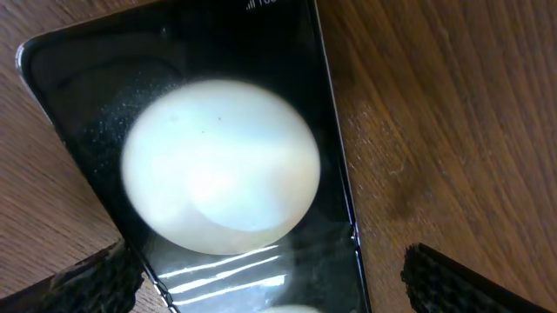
Q: How far must the fingertips go to be at the phone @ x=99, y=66, in m?
A: Estimated at 0.076 m.
